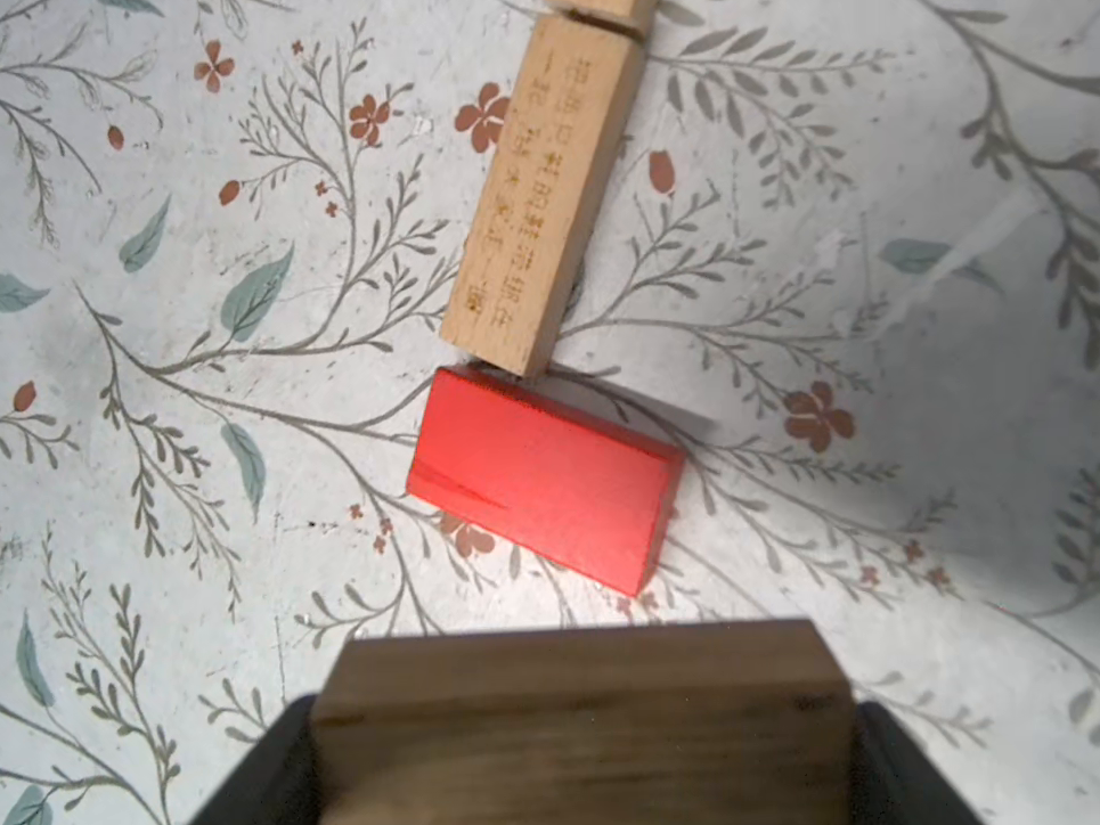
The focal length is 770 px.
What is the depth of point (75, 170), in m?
0.244
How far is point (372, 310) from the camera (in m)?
0.205
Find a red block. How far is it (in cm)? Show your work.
Location: (521, 463)
Endpoints: (420, 433), (665, 526)
Size in pixels = √((665 - 420)² + (526 - 433)²) = 262 px
True size ≈ 6.1 cm
Depth = focal length · true size / size in pixels = 770 · 6.1 / 262 = 17.9 cm
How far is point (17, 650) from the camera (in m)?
0.241
